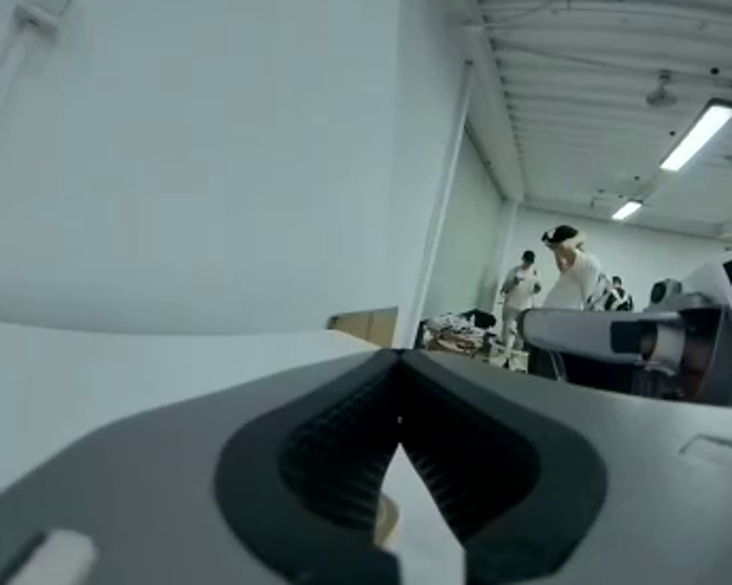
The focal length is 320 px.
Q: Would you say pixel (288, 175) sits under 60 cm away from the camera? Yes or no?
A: no
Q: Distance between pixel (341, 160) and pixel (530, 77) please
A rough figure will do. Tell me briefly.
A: About 212 cm.
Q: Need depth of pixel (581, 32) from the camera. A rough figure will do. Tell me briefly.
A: 133 cm.
